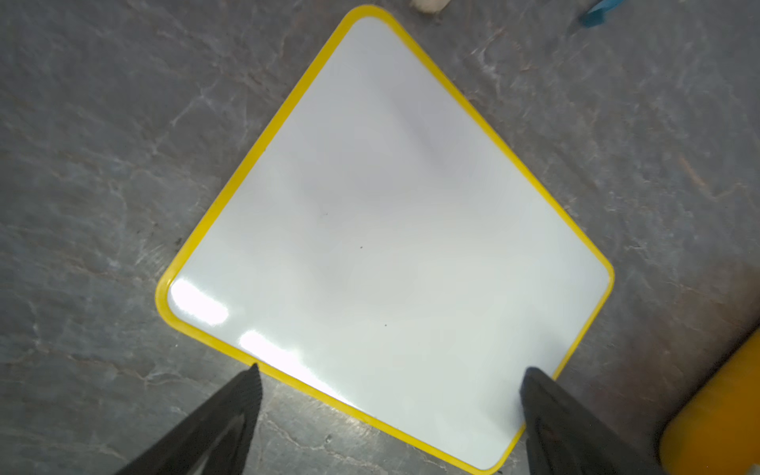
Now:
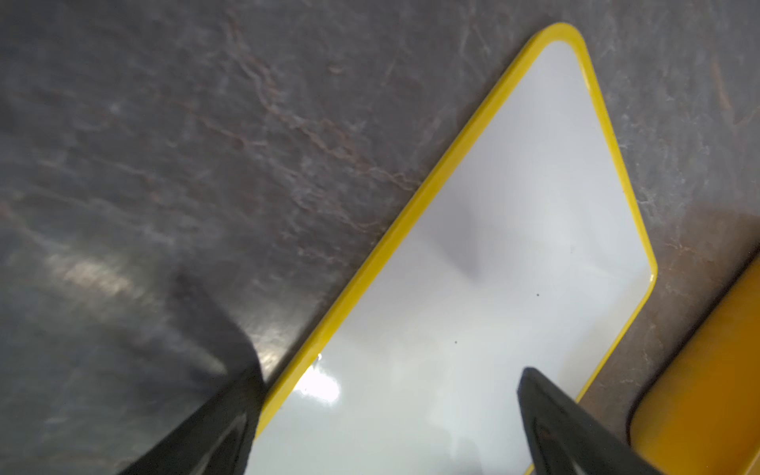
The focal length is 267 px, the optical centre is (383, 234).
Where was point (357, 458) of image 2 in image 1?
[439, 386]
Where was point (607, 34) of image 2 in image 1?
[591, 149]
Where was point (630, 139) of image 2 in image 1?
[617, 206]
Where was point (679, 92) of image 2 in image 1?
[654, 177]
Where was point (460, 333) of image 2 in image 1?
[504, 318]
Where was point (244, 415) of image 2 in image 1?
on the gripper
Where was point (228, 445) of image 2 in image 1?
on the gripper
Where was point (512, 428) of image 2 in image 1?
hidden
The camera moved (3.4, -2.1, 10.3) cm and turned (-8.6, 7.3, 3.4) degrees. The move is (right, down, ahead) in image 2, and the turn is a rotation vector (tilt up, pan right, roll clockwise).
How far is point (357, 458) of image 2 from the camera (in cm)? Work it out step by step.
Same point in image 1: (439, 386)
Lens distortion: small, but non-square pixels can throw off triangulation
Depth by eye: about 12.5 cm
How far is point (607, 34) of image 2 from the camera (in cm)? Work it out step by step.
Same point in image 1: (591, 149)
Lens distortion: small, but non-square pixels can throw off triangulation
Depth by eye: about 12.4 cm
